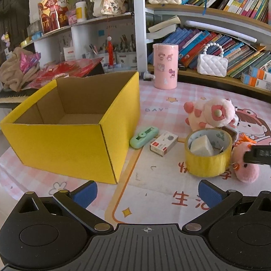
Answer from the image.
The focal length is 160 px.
camera to the spot at (117,81) distance pls

Estimated at 36.8 cm.

What is the true 3D distance from the open yellow cardboard box at (64,142) to the pink-and-white plush at (210,114)?

It comes to 24.8 cm.

Find the distance between the pink-and-white plush at (210,114) and the camera.

Its depth is about 26.0 cm.

Estimate how far from the lens the small white box at (164,143) is.

Approximately 29.4 cm.

What is the depth value of the open yellow cardboard box at (64,142)?

Its depth is about 20.2 cm.

Depth to the pink cylinder container at (165,66), please.

Roughly 48.1 cm.

Kindly provide the distance between the small white box at (164,143) and the spot at (270,105).

Just about 52.8 cm.

is the spot at (44,52) behind the green tape dispenser at (143,137) depth-wise

Yes.

